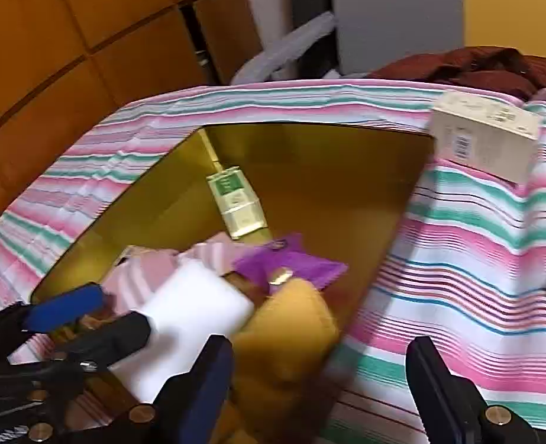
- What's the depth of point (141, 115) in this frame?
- Maybe 694 mm.
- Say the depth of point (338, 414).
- Depth: 177 mm.
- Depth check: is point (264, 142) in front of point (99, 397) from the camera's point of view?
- No
